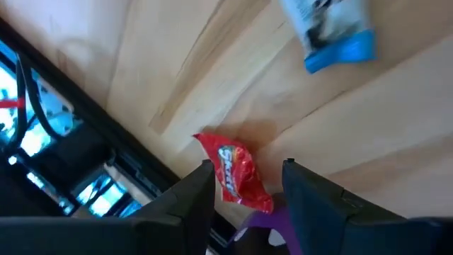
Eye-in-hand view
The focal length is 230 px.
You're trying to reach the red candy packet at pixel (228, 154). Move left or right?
Left
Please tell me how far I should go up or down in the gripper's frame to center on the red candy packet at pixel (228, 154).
Down by 2.6 centimetres
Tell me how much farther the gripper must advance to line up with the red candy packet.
7.0 centimetres
